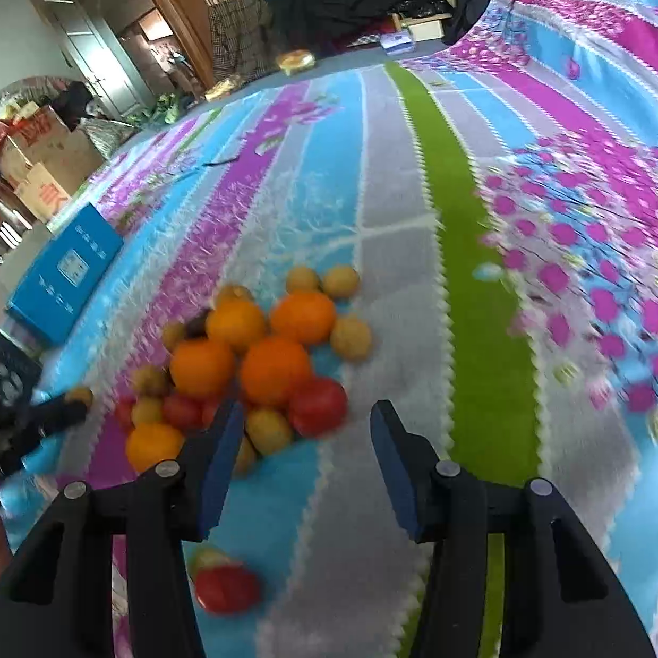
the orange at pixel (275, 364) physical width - 39 mm
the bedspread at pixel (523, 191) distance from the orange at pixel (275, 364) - 227 mm
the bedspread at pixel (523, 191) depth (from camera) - 199 mm
